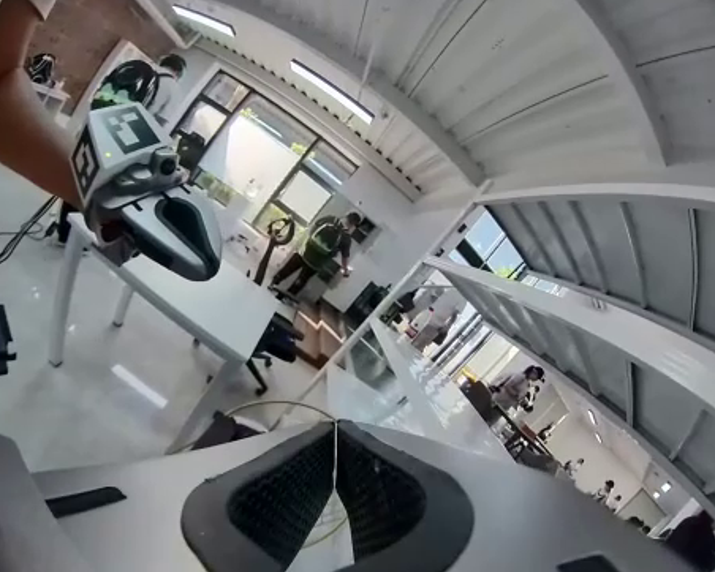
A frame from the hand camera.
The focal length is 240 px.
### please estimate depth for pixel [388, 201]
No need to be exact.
4.3 metres from the camera.

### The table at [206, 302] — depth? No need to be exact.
0.7 metres.

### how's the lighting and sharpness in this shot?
it's brightly lit with daylight and ceiling lights, but the picture is a bit soft and strongly warped by the wide lens.

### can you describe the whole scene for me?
it's a tilted, wide-angle view of a bright indoor workspace with white furniture, a shiny pale floor and big windows. a gripper with dark ribbed fingers is at the bottom, and an arm with a similar grey device carrying black and white square markers is at the upper left. several people are in the background, some wearing backpacks.

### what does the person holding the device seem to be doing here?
moving a hand-held gripper around a workspace

